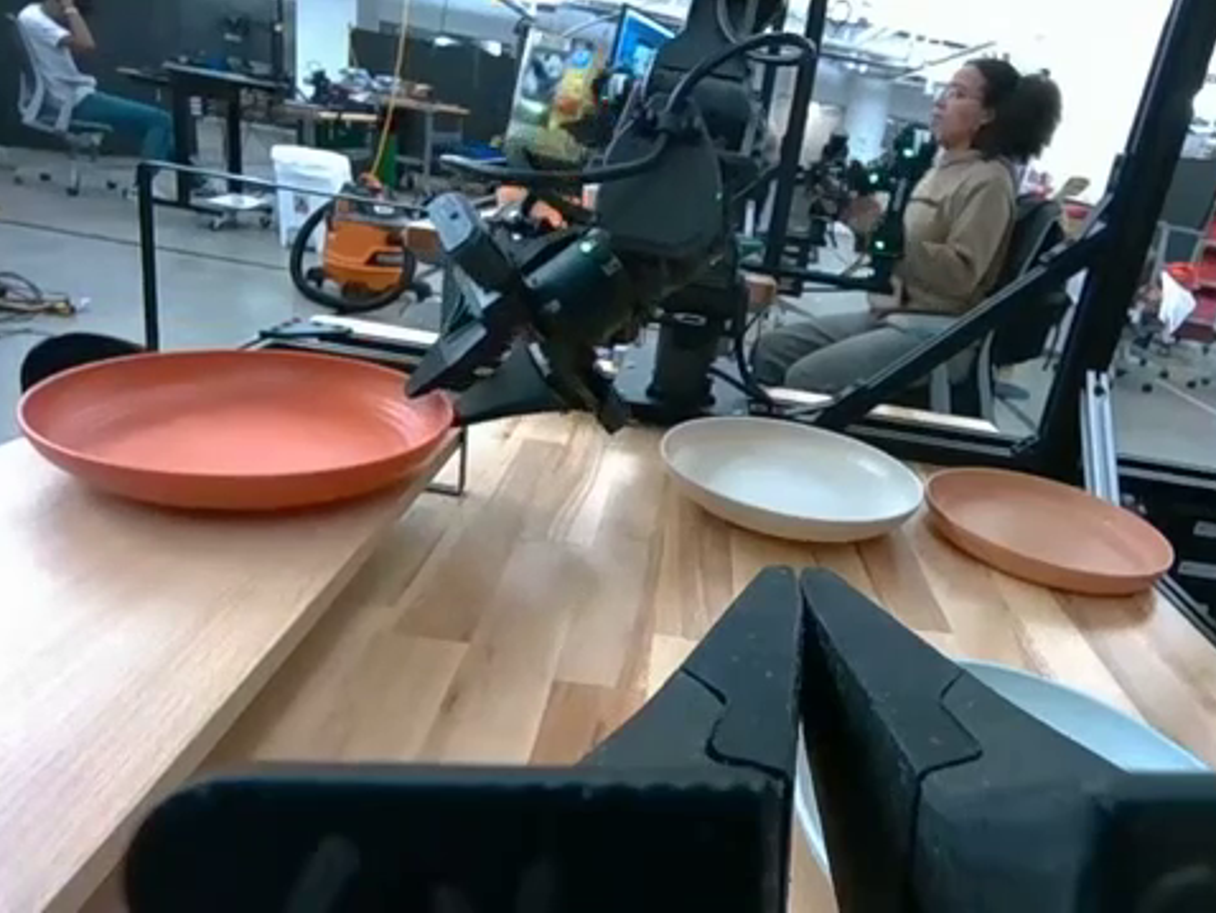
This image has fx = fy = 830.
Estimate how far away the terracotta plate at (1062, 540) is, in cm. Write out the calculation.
Actual size: about 17.9 cm
Edges: (926, 492), (1162, 571)
Size in pixels = sqrt((1162 - 926)^2 + (571 - 492)^2) = 249 px
Depth = focal length * actual size / size in pixels = 830 * 17.9 / 249 = 59.7 cm
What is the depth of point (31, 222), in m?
4.538
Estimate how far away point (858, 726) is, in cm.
7.3
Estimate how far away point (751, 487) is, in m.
0.648
